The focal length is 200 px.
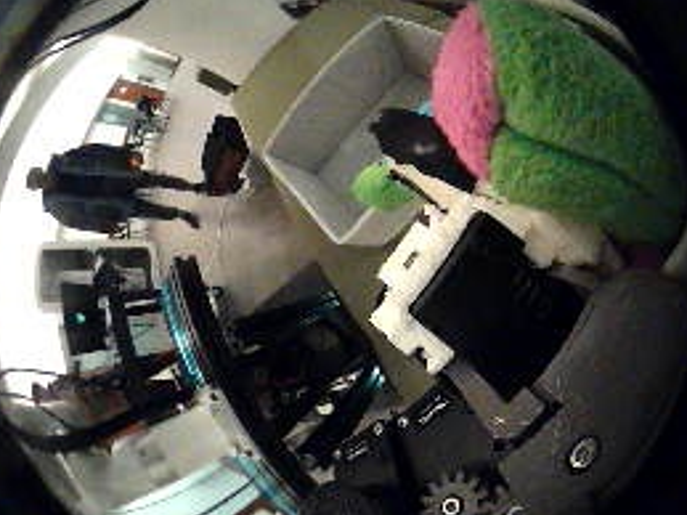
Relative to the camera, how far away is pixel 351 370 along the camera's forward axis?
56.8cm

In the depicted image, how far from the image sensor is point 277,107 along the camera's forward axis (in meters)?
0.548

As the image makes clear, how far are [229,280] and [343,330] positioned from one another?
4.122 feet

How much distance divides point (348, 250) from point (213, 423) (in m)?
0.429

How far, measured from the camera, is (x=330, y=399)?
1.980ft

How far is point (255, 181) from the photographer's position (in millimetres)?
1264

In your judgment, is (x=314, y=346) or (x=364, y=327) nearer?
(x=364, y=327)

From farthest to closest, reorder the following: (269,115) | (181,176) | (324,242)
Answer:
(181,176) > (269,115) > (324,242)

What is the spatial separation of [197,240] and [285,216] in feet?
4.210

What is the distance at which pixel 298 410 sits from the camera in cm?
49.7

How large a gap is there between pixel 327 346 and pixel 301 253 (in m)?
0.607

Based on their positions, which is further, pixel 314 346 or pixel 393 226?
pixel 314 346

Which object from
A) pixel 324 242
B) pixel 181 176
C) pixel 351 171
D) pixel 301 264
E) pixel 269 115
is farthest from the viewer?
pixel 181 176

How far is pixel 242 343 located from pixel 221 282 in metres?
1.512

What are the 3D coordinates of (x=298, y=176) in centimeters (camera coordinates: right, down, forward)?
(-8.2, -14.9, 34.6)

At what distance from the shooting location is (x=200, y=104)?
6.423 feet

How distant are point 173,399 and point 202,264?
1.758 m

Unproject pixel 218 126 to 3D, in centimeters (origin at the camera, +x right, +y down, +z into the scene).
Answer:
(-80.2, -86.5, 100.9)

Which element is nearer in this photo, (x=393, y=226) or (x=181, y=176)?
(x=393, y=226)

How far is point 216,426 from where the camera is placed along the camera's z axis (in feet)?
0.743

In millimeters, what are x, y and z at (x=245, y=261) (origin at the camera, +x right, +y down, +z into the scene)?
(-703, 27, 1338)

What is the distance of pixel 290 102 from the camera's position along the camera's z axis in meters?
0.518

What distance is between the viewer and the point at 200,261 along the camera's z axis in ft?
5.610
